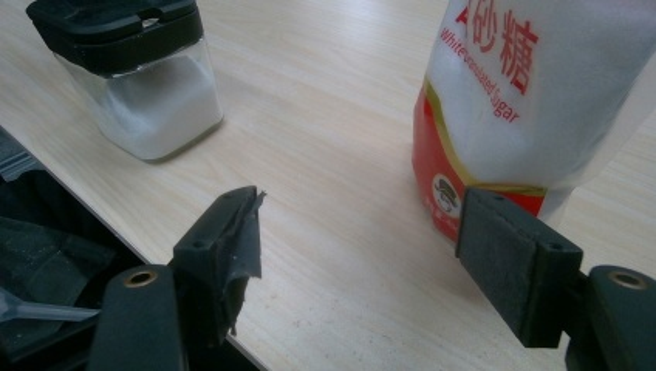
Measure how far point [180, 90] and the pouch near [525, 93] are from each other. Use centimetres. Write numbers in words.
nineteen centimetres
farther from camera: point [180, 90] or the pouch near [525, 93]?
point [180, 90]
Kindly provide the distance between point [339, 190] and point [328, 54]. Use centimetres. Write numbers in words.
nineteen centimetres
I want the depth gap: how far behind point [141, 85] is point [328, 54]? Use centimetres. Write numbers in words.
fifteen centimetres
point [571, 30] further from lens than point [339, 190]
nope
Let me know the depth of point [84, 93]. Use centimetres. Write numbers in words.
twenty-one centimetres
